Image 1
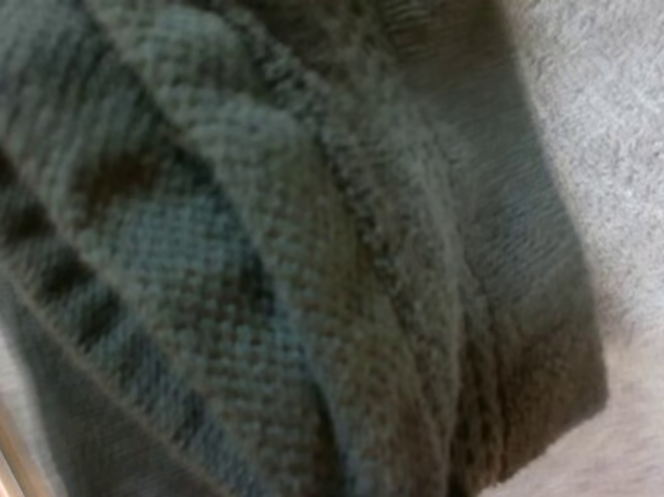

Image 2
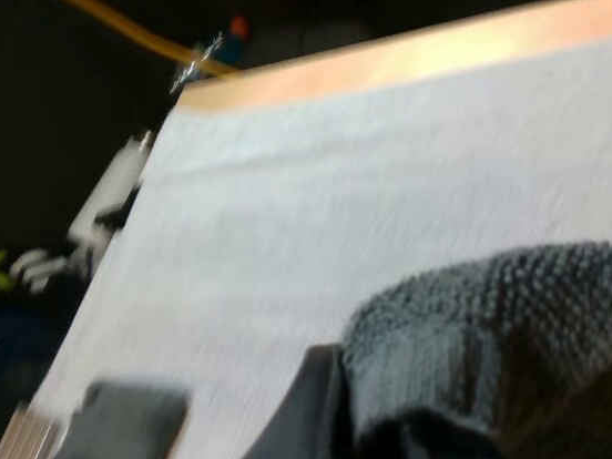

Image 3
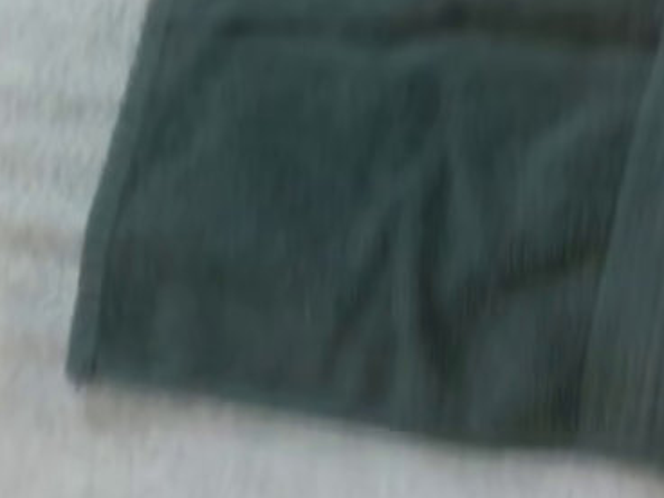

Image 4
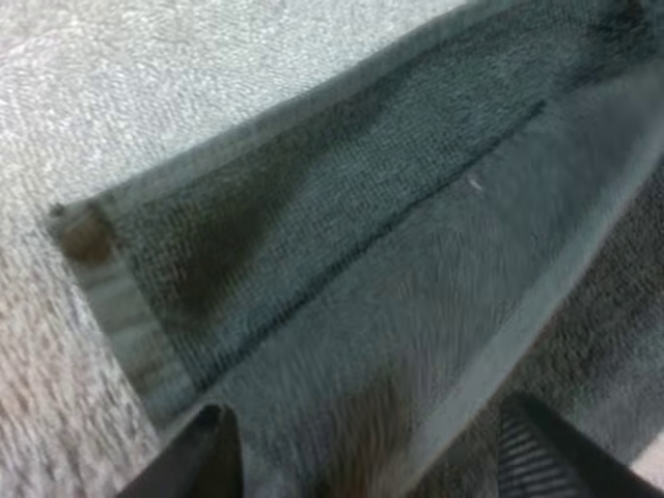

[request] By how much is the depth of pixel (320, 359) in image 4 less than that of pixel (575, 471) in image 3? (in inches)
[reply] 9.0in.
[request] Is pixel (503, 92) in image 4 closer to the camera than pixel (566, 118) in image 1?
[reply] Yes.
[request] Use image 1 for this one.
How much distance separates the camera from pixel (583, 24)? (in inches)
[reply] About 6.7in.
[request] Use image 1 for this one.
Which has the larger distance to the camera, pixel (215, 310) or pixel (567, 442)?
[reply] Pixel (567, 442).
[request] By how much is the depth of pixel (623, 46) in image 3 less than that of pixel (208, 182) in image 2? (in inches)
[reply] 14.3in.
